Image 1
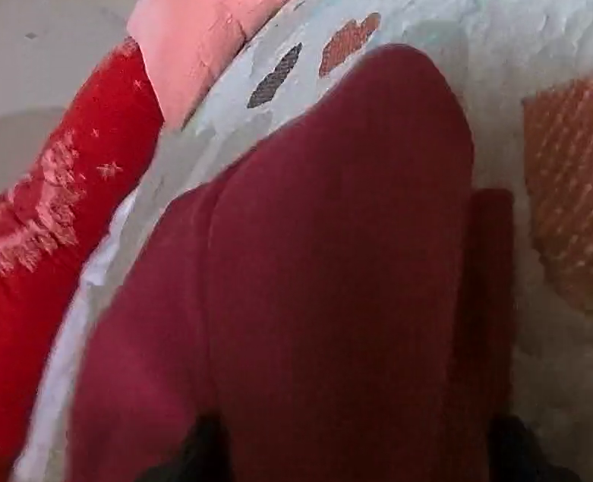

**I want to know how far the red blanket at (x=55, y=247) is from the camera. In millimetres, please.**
658 mm

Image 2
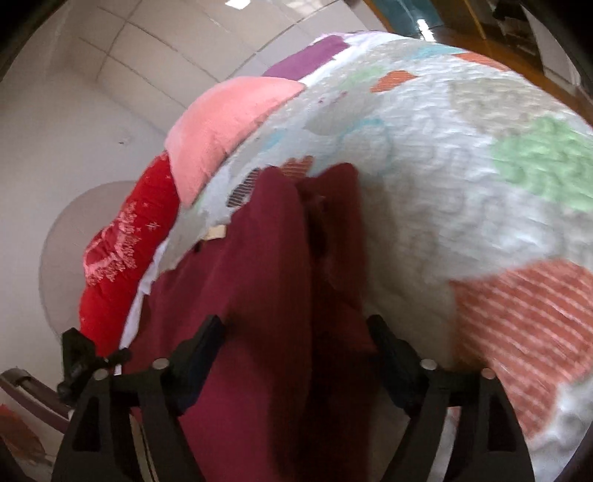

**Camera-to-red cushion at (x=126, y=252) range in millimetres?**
522 mm

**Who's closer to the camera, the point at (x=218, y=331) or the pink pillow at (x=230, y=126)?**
the point at (x=218, y=331)

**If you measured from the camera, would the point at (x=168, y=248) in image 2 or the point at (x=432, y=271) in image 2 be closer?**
the point at (x=432, y=271) in image 2

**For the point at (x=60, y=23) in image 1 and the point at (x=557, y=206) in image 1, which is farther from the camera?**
the point at (x=60, y=23) in image 1

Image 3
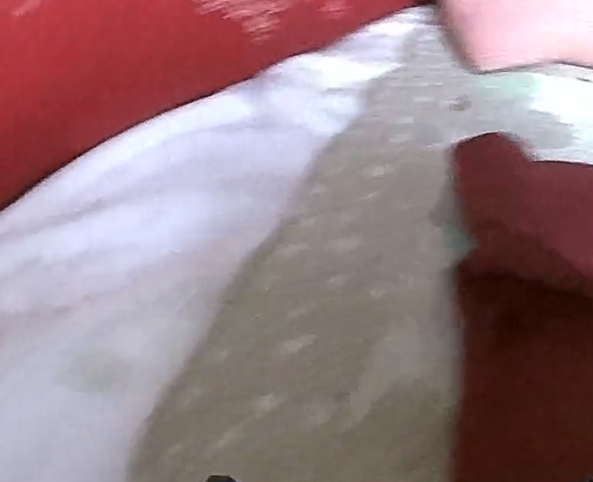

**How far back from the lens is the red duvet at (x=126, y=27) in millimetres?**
430 mm

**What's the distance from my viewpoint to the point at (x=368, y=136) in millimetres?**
478 mm

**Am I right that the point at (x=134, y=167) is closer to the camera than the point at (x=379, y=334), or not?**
no

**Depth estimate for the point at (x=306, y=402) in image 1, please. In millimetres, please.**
95 mm

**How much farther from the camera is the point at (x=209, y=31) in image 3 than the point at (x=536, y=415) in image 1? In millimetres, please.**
399 mm

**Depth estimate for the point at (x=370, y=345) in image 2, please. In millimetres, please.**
90 mm

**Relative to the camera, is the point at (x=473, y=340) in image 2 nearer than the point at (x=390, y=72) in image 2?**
yes

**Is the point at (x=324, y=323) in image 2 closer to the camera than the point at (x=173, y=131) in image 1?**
yes

